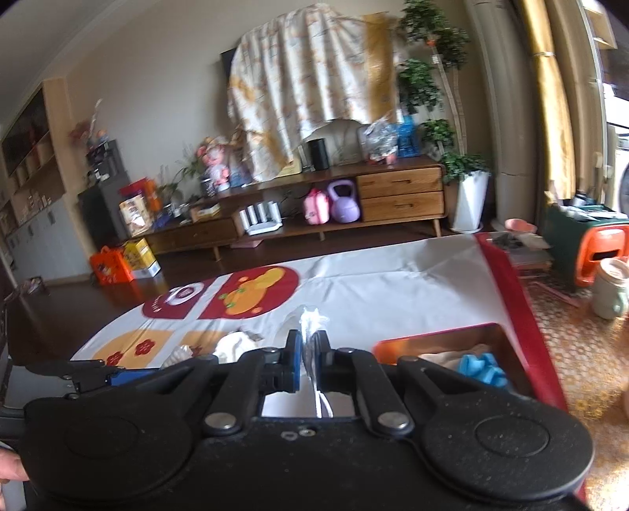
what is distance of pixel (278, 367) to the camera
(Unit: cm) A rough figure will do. about 10 cm
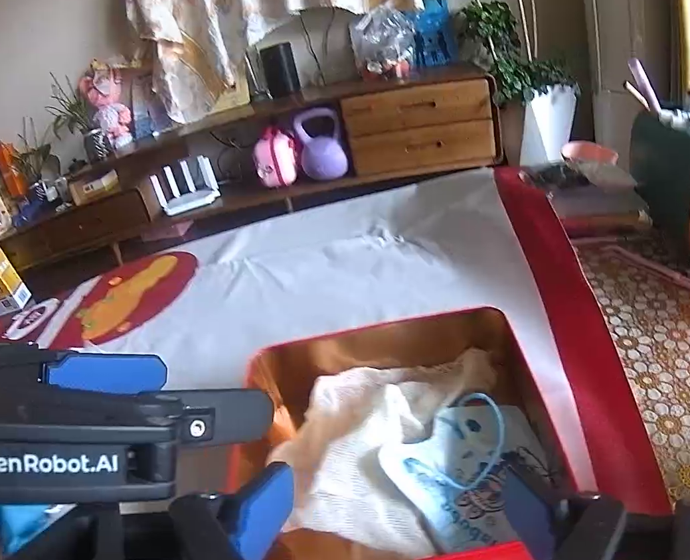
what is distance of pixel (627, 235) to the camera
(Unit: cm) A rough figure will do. about 46 cm
